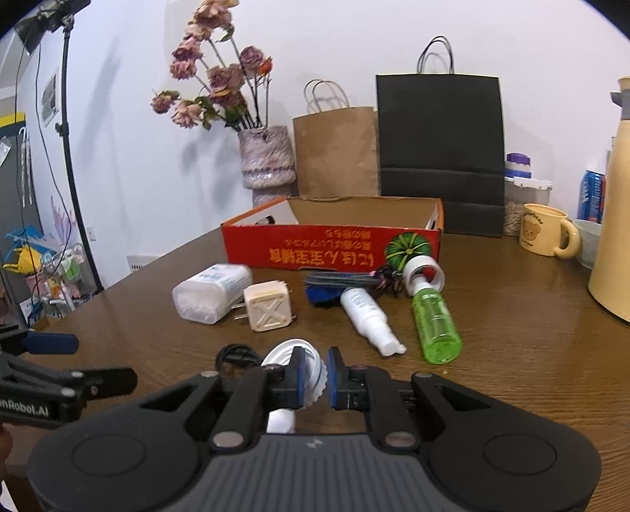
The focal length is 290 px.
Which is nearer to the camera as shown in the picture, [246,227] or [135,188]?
[246,227]

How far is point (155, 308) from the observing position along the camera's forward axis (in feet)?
1.18

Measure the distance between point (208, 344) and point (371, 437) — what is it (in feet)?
0.83

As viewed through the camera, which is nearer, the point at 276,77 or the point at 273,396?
the point at 273,396

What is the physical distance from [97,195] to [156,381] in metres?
1.43

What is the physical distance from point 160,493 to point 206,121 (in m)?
0.73

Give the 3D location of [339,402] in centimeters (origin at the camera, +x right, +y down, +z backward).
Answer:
(0.8, 3.9, -9.2)

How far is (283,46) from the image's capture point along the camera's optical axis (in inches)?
22.48

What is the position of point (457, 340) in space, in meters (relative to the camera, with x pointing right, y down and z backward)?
(0.113, 0.045, -0.212)

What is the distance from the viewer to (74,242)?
139.8 centimetres

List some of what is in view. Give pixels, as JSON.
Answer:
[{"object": "white cap", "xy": [310, 364]}]

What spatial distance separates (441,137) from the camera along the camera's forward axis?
46.9 cm

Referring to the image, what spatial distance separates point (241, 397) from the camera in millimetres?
74

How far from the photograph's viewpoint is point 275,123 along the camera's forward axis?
685 mm

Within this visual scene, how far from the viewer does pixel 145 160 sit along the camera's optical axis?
0.91 m

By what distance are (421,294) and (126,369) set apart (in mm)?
258

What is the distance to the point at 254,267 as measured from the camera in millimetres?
453

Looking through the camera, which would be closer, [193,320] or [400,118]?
[193,320]
